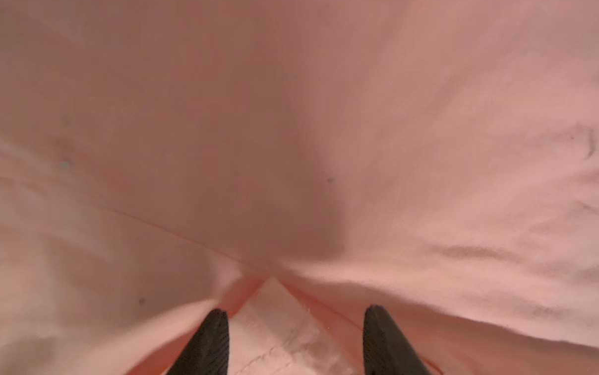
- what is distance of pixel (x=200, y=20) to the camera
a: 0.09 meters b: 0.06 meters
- a
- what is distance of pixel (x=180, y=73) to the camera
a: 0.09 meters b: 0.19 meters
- a
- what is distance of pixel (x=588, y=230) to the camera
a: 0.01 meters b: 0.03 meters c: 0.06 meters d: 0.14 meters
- d
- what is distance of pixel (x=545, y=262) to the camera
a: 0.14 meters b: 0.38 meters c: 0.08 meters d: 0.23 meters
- a
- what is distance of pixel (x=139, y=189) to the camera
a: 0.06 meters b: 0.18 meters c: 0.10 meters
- c
